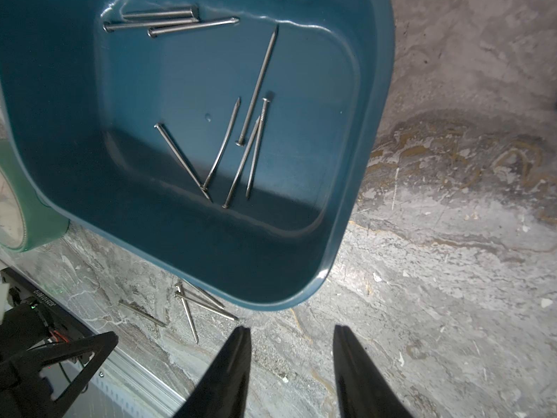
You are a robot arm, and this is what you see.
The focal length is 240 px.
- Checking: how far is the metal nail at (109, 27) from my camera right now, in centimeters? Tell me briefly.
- Roughly 21.6cm.
